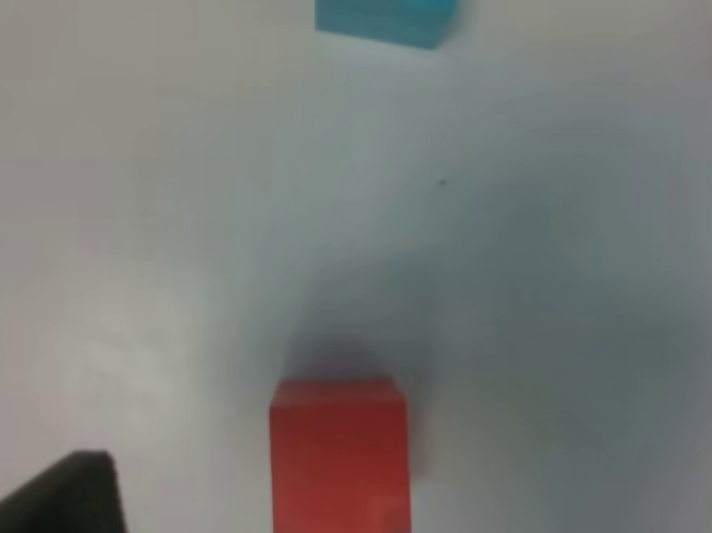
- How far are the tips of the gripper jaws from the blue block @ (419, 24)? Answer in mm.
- approximately 161 mm
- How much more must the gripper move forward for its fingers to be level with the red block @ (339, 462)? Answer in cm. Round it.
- approximately 8 cm
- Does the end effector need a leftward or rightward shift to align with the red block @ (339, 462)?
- left
